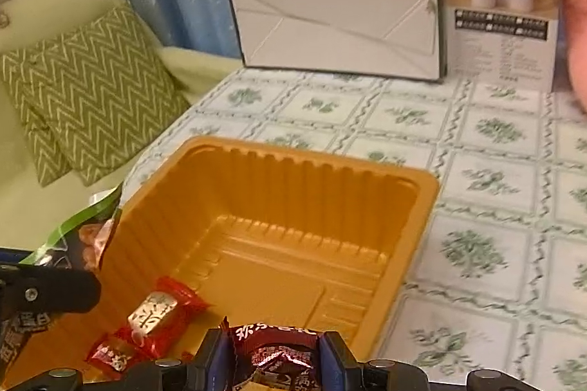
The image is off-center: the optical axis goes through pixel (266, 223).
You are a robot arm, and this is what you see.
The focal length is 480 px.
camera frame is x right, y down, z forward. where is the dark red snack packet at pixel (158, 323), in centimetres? (-7.7, 6.5, 31.6)
